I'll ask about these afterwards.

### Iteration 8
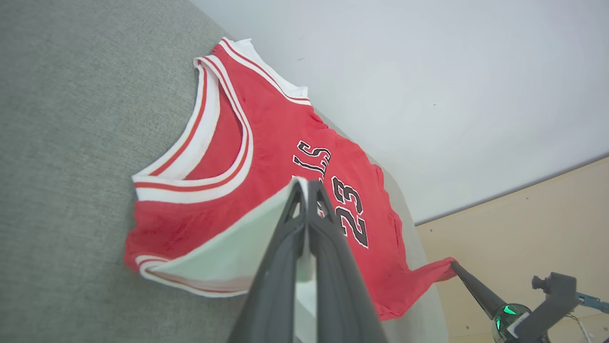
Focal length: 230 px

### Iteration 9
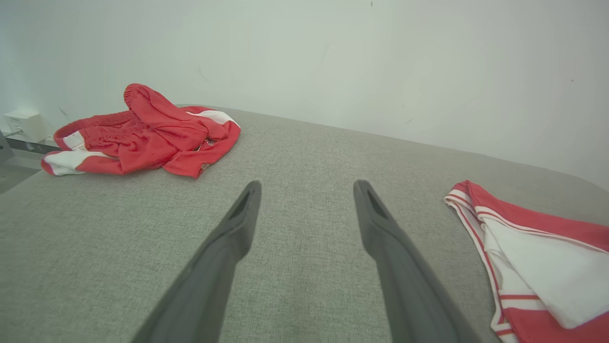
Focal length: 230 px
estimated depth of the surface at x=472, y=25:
50.6cm
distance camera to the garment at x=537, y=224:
25.5cm
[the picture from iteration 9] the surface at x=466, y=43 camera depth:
52.5cm
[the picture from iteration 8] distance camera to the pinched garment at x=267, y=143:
27.8cm
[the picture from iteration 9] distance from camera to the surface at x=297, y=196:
26.1cm
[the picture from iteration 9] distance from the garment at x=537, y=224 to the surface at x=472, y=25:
49.2cm
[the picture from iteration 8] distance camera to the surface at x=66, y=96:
14.1cm
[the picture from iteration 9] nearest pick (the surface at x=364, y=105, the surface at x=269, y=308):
the surface at x=269, y=308
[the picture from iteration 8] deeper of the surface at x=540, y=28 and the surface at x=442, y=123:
the surface at x=442, y=123
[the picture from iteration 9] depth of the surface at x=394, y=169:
33.7cm
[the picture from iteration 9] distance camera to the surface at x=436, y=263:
21.9cm
